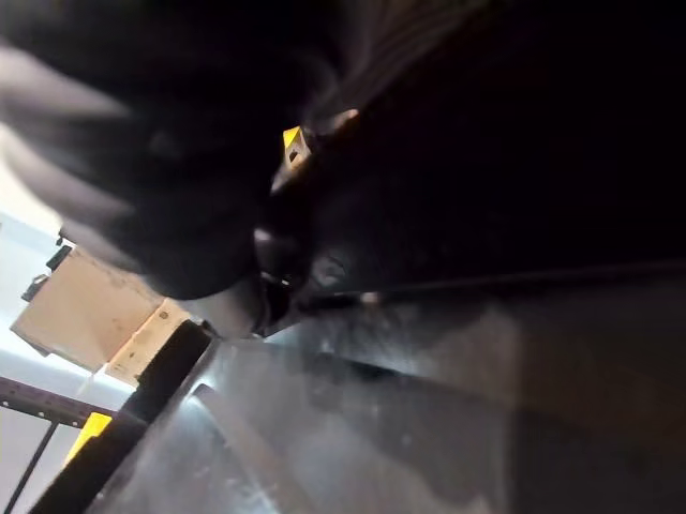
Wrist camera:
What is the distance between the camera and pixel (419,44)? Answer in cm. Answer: 8.1
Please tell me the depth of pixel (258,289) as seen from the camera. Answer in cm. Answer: 9.9
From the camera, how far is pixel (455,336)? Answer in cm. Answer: 9.5
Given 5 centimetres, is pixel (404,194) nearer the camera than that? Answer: no
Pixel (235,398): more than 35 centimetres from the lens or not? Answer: no
